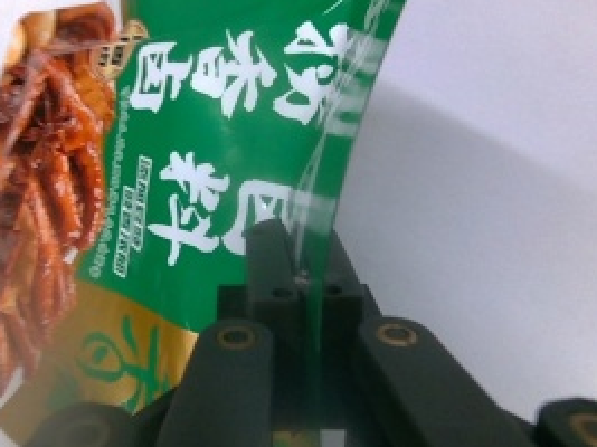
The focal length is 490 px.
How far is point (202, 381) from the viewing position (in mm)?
63

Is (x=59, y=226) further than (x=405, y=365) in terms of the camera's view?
Yes

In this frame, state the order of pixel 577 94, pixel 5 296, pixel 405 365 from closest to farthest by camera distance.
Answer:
pixel 405 365 → pixel 577 94 → pixel 5 296

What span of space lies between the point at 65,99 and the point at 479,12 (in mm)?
152

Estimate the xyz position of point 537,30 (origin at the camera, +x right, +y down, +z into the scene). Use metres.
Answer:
(0.074, -0.060, 0.161)

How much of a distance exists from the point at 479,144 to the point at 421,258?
0.040m

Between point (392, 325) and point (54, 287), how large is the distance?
0.138 meters

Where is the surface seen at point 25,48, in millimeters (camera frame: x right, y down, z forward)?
(-117, -76, 197)

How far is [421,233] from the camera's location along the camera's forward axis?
0.158m

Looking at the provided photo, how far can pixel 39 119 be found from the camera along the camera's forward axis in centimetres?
18.4

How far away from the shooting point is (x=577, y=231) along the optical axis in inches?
5.90

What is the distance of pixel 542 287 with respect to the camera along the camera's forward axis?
0.489ft

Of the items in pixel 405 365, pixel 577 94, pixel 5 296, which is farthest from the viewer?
pixel 5 296

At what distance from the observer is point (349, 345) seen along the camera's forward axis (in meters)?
0.083

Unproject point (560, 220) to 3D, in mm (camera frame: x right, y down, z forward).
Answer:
(76, -1, 151)

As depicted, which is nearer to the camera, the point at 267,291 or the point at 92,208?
the point at 267,291

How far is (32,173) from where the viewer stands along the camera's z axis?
180mm

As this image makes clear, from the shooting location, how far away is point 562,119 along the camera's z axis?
0.511ft

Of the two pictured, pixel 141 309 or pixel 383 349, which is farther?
pixel 141 309

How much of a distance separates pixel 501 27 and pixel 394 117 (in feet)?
0.141

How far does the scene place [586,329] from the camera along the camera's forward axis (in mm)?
145

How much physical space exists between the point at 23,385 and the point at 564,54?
218mm

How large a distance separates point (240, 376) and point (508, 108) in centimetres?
13.2
